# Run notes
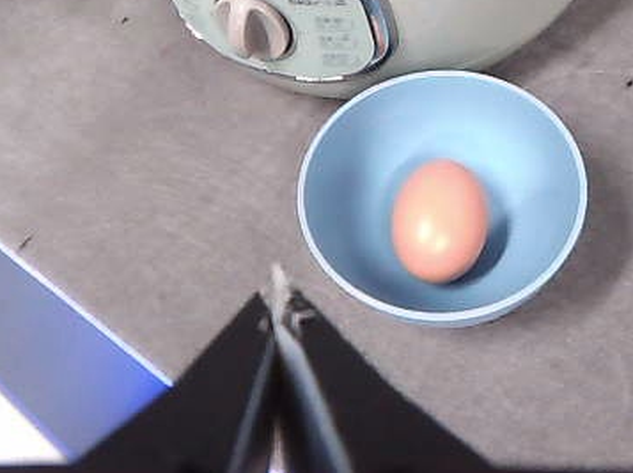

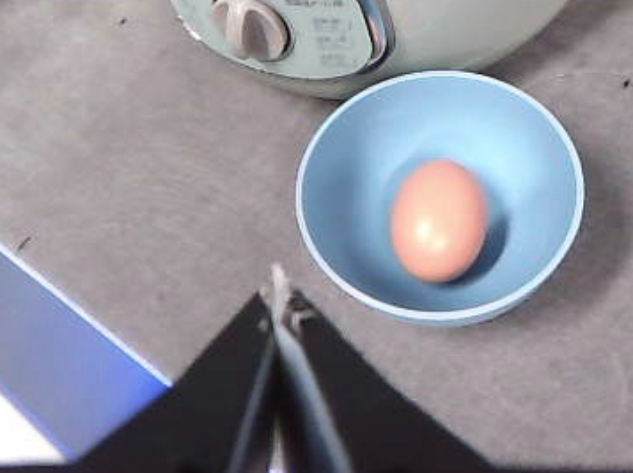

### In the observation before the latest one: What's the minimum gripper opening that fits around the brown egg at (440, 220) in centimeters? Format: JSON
{"estimate_cm": 4.3}

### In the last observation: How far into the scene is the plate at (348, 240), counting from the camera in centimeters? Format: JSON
{"estimate_cm": 37.4}

